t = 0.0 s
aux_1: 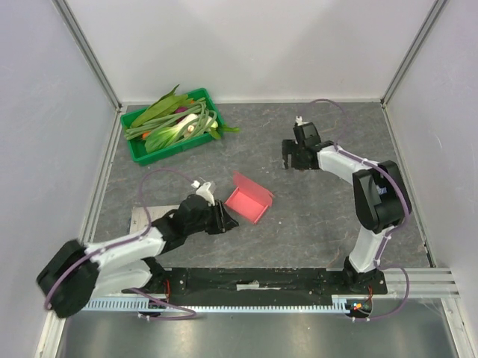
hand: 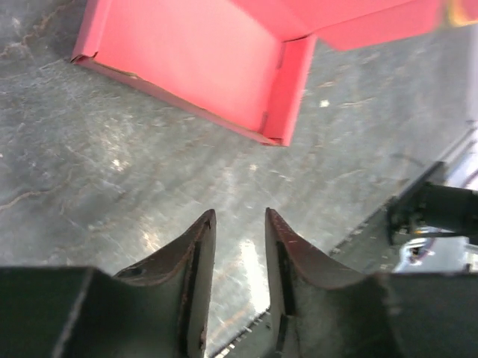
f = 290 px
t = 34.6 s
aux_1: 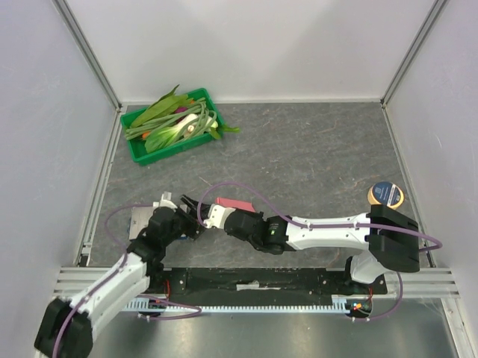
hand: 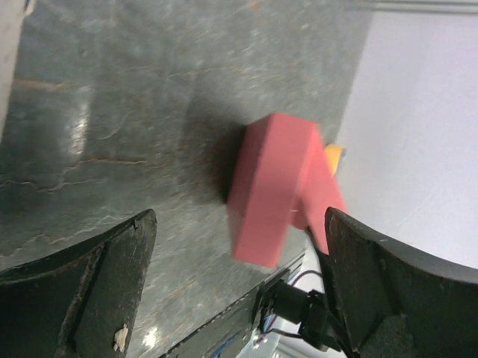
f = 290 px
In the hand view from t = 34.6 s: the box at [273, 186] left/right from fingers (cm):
1.8 right
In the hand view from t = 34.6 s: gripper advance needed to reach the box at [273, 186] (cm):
1.3
